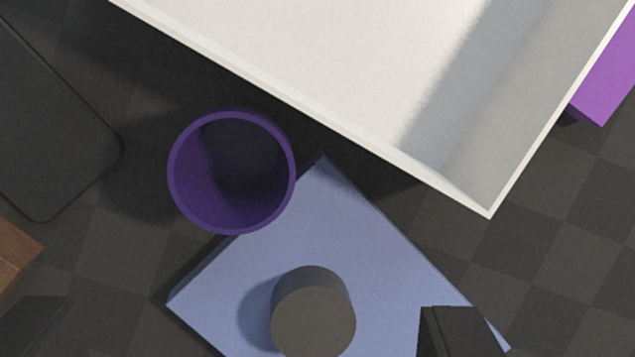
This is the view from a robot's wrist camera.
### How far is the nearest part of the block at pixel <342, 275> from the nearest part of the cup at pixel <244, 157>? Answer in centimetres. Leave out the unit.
0.6

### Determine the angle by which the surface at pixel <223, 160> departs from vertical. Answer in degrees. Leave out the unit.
90

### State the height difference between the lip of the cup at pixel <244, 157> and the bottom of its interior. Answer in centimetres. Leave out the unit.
6.5

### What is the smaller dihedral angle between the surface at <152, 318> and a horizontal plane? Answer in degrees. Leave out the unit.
0

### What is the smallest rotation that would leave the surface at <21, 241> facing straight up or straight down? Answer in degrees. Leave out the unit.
90

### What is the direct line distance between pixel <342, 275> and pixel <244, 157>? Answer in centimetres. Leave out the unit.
9.4

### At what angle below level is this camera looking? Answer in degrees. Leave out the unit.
75

